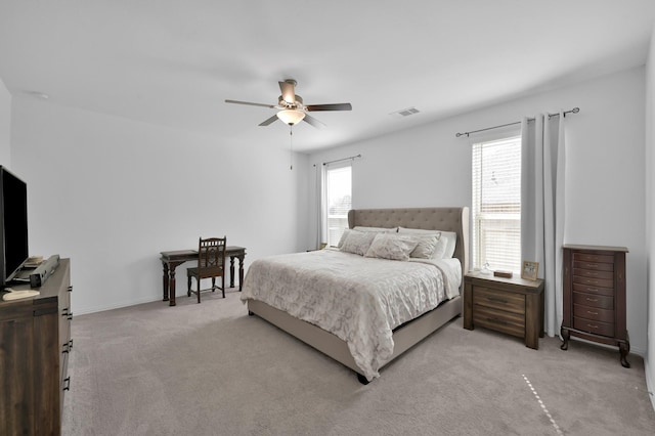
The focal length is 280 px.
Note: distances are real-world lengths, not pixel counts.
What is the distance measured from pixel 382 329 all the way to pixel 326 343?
0.60 m

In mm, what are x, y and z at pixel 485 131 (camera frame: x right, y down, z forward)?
(2049, -1121, 3643)

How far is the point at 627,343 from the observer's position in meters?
2.44

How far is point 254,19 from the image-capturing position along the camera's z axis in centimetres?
202

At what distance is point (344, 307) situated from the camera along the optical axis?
7.76 ft

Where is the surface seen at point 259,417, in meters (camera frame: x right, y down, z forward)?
(-0.45, 1.31, 1.85)

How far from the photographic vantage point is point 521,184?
128 inches

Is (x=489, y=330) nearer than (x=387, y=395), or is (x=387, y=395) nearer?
(x=387, y=395)

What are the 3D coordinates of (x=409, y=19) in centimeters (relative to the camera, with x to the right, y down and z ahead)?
(59, -142, 202)

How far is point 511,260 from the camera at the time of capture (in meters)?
3.49

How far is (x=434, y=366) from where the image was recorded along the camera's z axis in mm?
2430

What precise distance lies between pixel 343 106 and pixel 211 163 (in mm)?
3088

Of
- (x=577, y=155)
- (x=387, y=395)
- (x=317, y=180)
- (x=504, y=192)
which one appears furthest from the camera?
(x=317, y=180)

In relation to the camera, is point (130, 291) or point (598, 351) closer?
point (598, 351)

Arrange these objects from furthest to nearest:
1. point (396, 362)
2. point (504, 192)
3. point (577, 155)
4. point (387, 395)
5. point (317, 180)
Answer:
point (317, 180), point (504, 192), point (577, 155), point (396, 362), point (387, 395)

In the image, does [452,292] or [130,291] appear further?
[130,291]

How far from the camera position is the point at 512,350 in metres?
2.71

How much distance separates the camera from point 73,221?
12.2 feet

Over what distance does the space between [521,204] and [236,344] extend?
3.50 meters

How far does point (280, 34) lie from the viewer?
2166 millimetres

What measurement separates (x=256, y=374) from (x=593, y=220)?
141 inches

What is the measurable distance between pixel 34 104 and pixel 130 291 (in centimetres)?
265

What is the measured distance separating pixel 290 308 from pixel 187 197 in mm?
2947
